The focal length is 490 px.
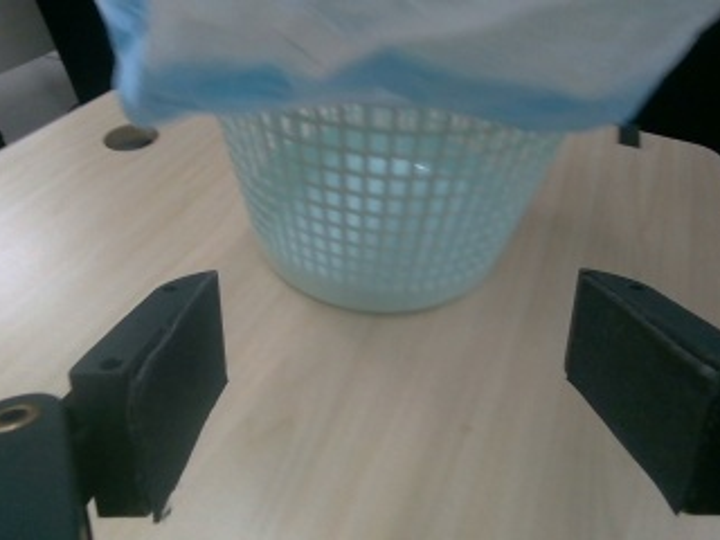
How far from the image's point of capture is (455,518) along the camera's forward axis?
235 millimetres

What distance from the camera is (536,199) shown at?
1.370ft

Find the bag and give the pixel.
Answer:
[412,43]

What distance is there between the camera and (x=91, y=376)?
0.07m

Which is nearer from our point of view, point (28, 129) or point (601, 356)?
point (601, 356)

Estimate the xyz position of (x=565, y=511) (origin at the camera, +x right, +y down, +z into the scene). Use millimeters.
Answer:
(101, 119, 240)

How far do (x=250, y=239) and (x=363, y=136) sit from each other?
0.559 feet

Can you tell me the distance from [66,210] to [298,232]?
216 millimetres

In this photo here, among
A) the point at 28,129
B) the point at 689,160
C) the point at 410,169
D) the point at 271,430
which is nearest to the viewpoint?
the point at 410,169

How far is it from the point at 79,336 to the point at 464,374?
23.4 cm

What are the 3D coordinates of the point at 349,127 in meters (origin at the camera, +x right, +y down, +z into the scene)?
(-0.005, -0.063, 0.215)

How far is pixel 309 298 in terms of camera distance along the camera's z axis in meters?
0.33

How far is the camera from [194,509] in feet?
0.76

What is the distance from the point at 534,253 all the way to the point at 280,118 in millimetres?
231

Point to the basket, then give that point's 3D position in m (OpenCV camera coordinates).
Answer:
[383,212], at (0.012, -0.029, 0.248)

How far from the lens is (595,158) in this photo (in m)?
0.47

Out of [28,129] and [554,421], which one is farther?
[28,129]

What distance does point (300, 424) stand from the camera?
264 millimetres

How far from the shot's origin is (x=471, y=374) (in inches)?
11.50
